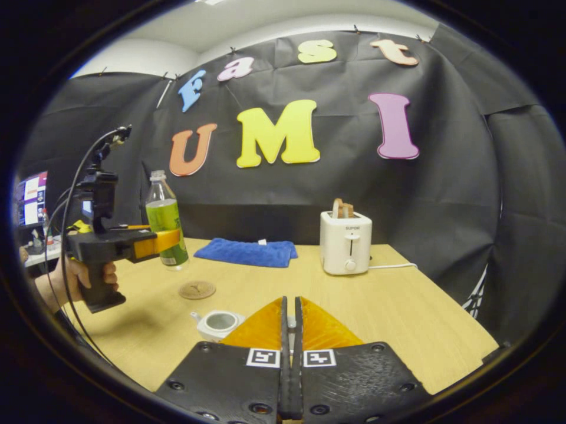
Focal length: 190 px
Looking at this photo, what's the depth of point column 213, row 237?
approx. 91.9 cm
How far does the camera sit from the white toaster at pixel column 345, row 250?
approx. 46.2 cm
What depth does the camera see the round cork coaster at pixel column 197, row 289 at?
approx. 39.7 cm
